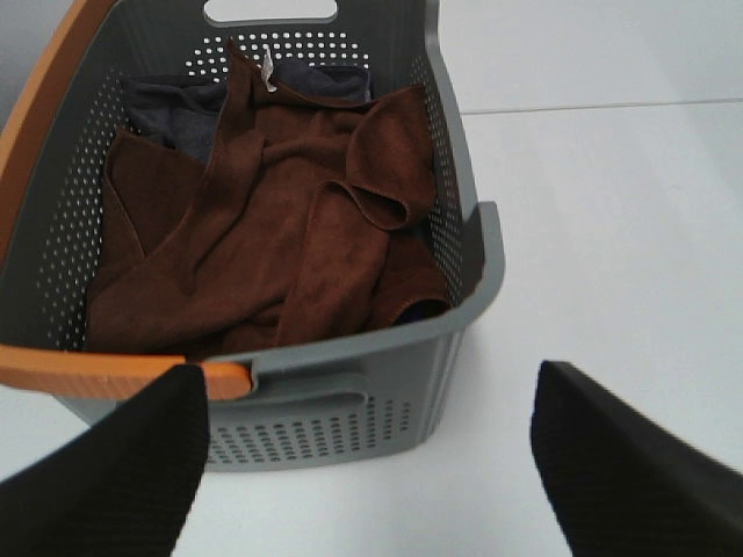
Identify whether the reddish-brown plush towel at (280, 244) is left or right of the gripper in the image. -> Left, that's it.
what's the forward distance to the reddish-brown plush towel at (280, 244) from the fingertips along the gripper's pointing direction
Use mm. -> 267 mm ahead.
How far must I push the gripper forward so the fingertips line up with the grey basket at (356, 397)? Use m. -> 0.143 m.
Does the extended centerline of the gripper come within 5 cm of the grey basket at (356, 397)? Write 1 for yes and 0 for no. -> 0
